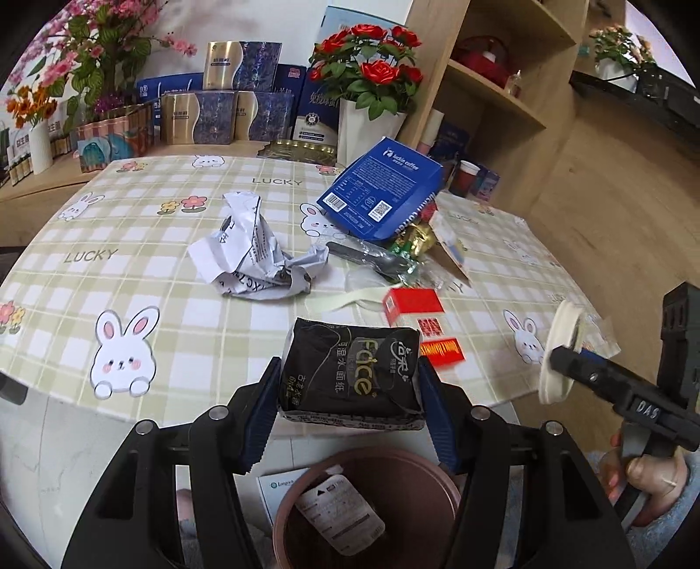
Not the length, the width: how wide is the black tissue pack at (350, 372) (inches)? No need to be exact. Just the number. 2
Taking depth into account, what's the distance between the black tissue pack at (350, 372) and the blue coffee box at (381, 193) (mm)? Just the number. 290
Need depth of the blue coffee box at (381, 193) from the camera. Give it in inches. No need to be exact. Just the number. 14
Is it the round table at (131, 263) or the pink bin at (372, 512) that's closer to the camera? round table
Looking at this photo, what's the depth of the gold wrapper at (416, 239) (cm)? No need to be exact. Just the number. 33
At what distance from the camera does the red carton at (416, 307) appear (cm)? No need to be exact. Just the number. 26
